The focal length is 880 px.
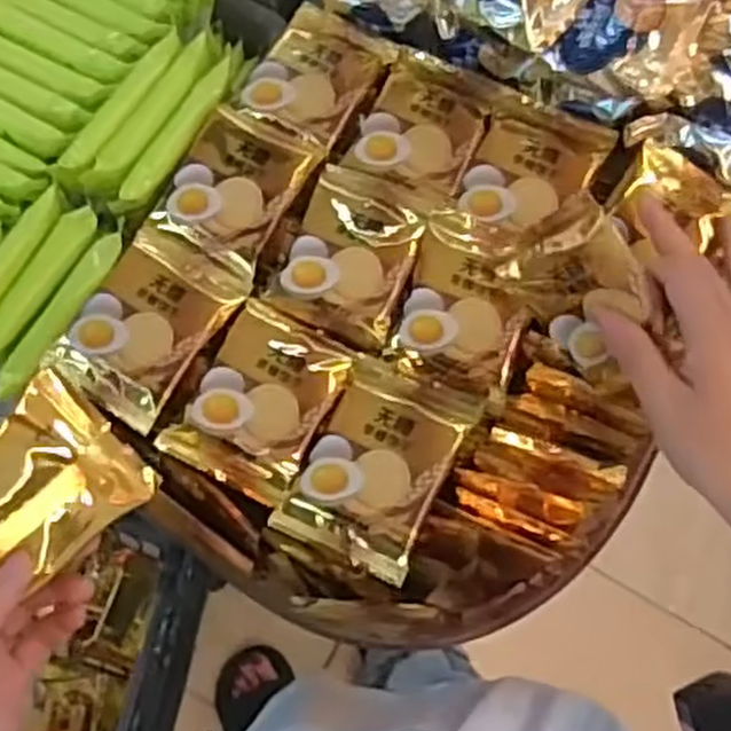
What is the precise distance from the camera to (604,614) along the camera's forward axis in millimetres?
1251

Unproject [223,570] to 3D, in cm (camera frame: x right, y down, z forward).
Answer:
(-6.8, 9.7, 43.2)

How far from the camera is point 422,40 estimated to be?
1.643ft

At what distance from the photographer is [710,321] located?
0.399 metres

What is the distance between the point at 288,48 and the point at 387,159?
0.094m

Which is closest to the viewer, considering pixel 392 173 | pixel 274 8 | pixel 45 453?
pixel 45 453

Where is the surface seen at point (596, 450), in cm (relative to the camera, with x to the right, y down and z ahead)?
(12.2, 4.4, 47.5)

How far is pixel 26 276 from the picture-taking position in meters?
0.470

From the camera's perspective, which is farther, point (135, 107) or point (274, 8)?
point (274, 8)

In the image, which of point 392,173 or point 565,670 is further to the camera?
point 565,670

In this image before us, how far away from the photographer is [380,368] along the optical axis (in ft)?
1.499

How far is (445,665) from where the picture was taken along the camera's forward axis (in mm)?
1217

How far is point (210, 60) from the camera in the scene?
504 millimetres

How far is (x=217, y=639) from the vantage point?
1.234 metres

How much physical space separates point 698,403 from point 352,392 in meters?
0.164

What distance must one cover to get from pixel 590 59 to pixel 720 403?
0.183m

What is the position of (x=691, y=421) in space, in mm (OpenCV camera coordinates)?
(141, 23, 388)

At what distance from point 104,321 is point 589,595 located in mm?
985

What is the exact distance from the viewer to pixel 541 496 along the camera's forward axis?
0.456 m

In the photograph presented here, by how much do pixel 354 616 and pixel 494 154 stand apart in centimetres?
25.1

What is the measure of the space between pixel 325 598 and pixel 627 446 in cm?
17.5

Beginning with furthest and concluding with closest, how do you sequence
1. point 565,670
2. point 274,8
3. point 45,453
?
point 565,670 → point 274,8 → point 45,453

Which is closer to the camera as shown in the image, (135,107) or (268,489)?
(268,489)
